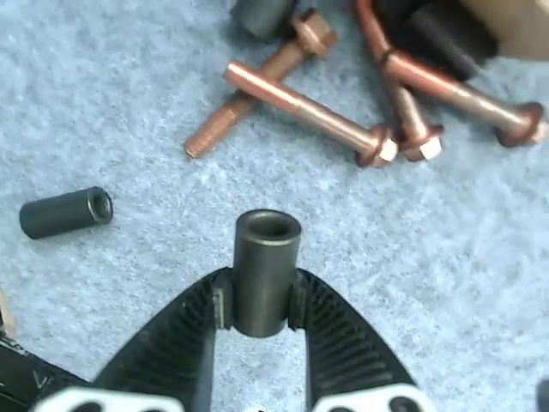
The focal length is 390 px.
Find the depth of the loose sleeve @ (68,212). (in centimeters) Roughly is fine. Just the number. 16
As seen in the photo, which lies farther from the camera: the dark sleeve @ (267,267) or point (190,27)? point (190,27)
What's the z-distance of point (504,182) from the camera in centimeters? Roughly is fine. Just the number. 17
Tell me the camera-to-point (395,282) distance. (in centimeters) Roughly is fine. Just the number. 20
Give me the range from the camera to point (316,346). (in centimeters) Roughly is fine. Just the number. 9
